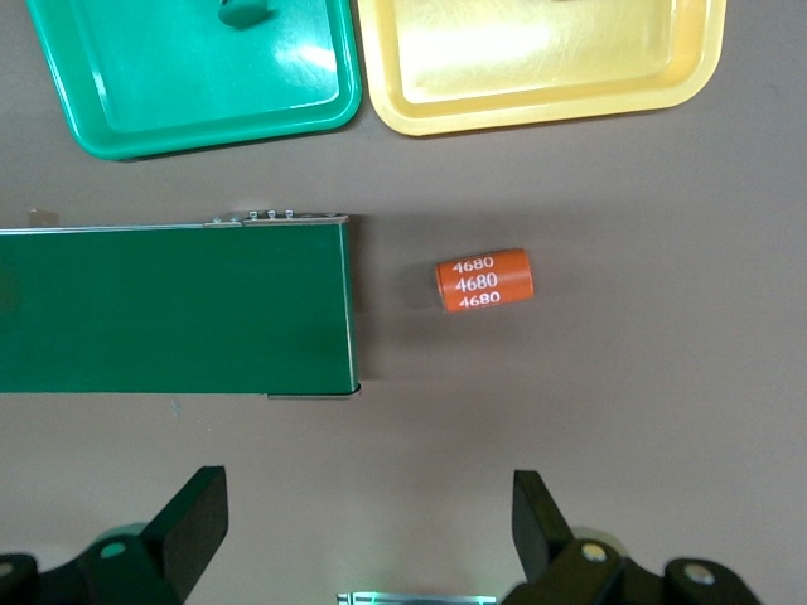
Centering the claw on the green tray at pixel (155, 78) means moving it 20.2 cm to the left and 22.3 cm up.
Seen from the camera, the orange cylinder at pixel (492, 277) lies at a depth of 41.7 cm.
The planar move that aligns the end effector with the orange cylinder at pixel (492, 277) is 8.6 cm to the right and 5.3 cm up.
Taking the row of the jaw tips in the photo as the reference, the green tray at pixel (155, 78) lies above it.
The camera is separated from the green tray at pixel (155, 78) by 41.5 cm.
